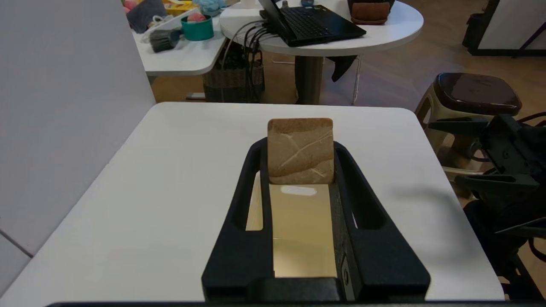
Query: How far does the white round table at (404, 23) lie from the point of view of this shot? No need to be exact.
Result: About 0.93 meters
